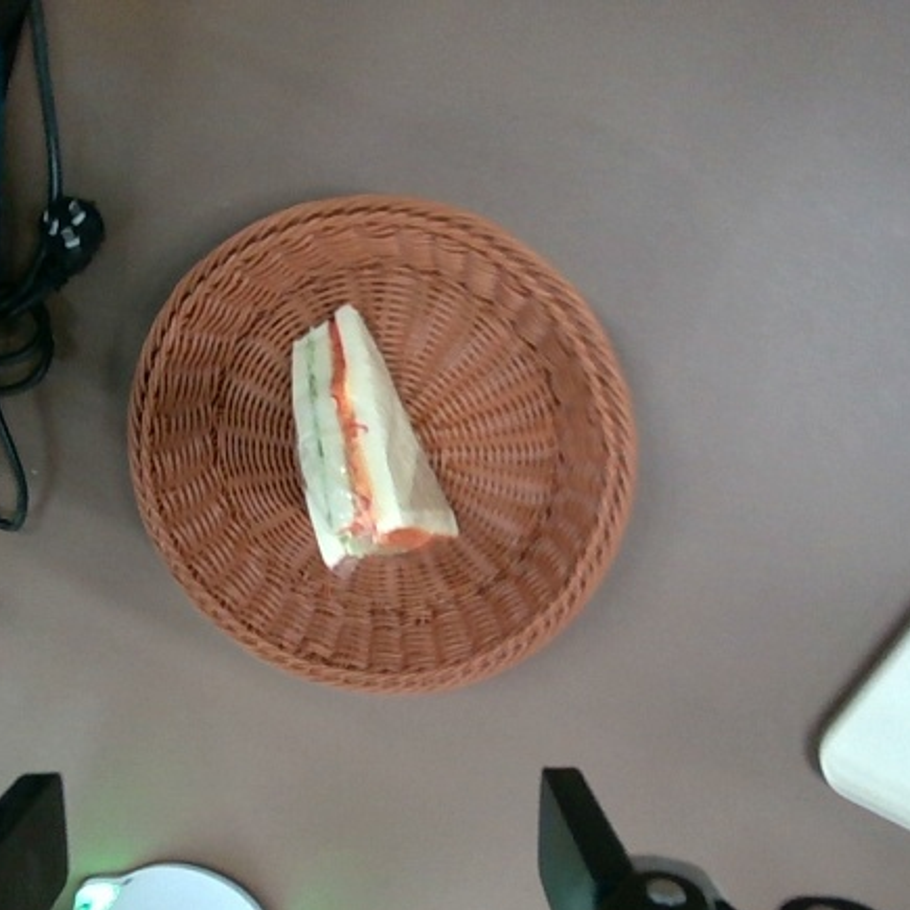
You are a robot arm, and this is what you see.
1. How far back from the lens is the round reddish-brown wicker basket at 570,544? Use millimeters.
About 480 mm.
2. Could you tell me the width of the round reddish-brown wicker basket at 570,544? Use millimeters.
Around 290 mm, I'd say.
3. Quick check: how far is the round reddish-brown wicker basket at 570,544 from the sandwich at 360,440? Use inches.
They're about 5.8 in apart.
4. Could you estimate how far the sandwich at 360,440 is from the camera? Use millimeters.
Close to 416 mm.
